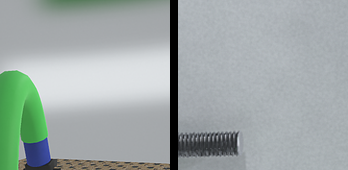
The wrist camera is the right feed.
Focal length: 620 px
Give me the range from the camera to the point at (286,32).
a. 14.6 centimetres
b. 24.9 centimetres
a
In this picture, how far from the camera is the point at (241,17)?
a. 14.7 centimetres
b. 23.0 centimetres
a
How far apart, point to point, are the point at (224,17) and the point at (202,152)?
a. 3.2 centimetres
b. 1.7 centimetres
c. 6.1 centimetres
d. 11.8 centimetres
a
